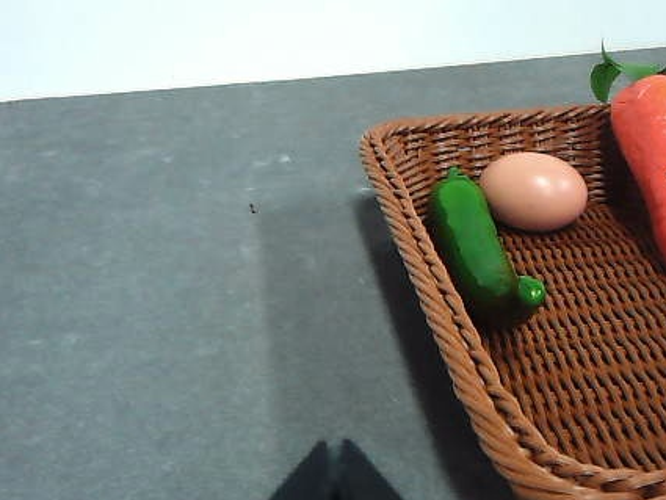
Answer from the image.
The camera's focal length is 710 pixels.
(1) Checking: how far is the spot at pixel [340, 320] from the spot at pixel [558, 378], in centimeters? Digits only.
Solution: 11.5
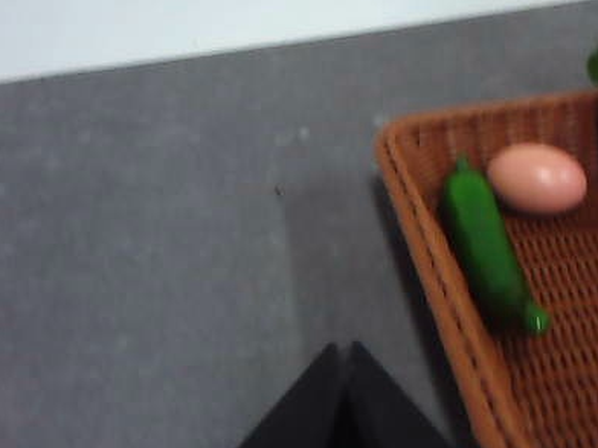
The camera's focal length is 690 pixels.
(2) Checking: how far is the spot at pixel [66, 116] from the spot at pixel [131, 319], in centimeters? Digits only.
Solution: 30.6
